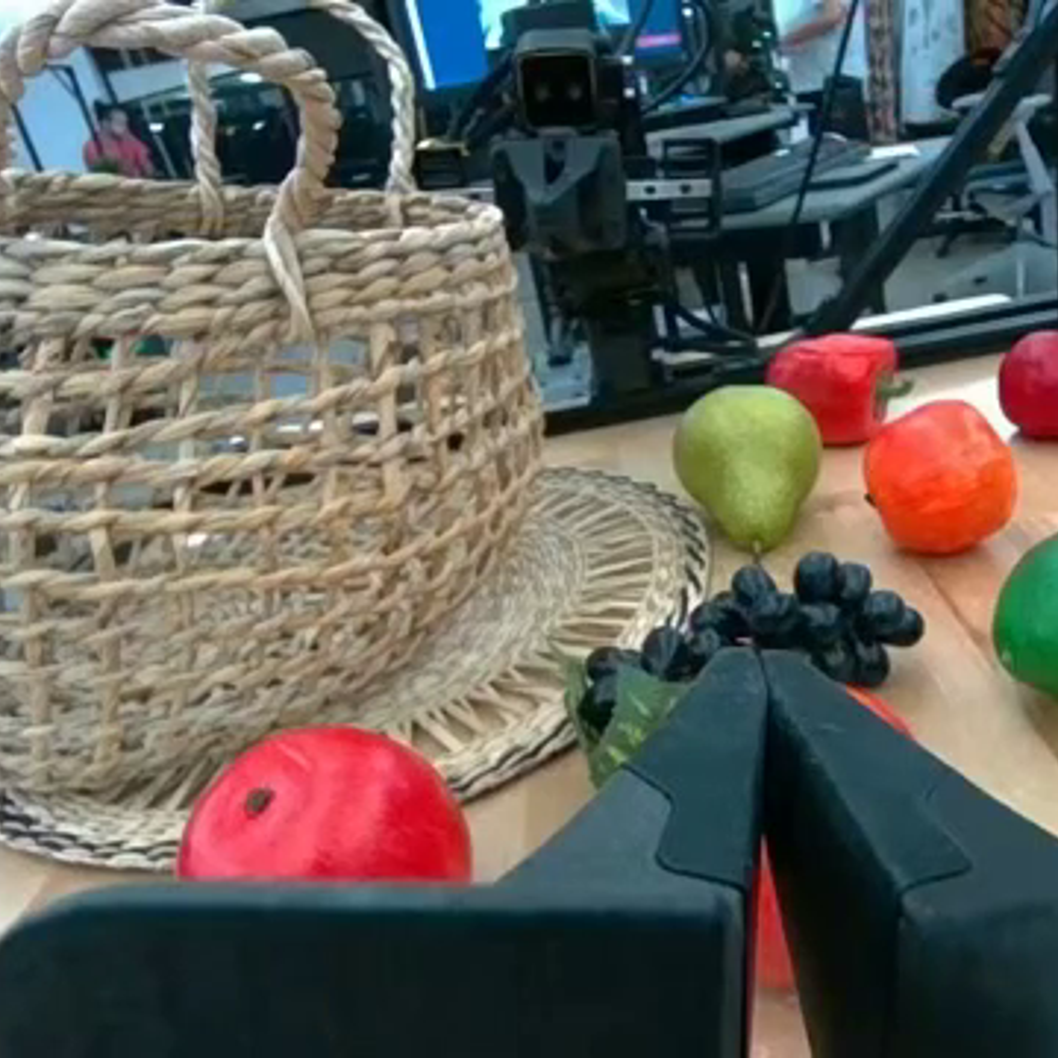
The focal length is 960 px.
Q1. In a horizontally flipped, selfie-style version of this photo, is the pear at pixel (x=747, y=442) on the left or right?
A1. left

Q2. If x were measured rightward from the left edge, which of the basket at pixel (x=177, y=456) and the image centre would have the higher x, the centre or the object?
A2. the centre

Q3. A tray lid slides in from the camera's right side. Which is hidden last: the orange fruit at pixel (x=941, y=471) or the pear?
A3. the pear

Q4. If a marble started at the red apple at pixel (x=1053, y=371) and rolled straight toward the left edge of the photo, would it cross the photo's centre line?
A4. yes

